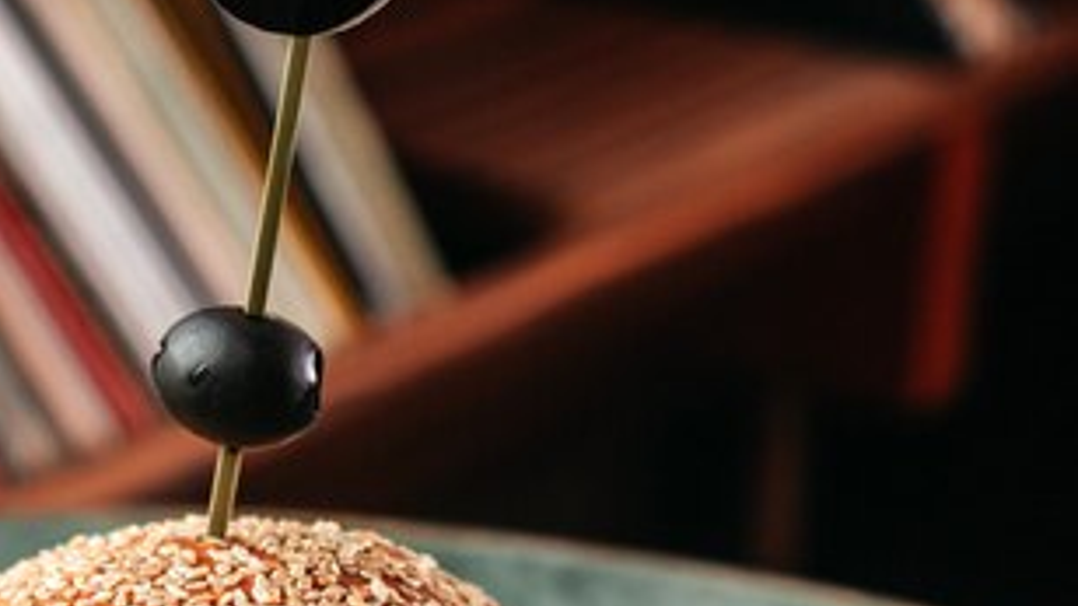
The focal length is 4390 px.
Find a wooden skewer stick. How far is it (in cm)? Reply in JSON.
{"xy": [264, 253], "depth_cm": 54.8}
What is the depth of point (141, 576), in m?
0.56
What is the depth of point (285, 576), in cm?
56.5
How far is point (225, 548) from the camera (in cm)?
57.3
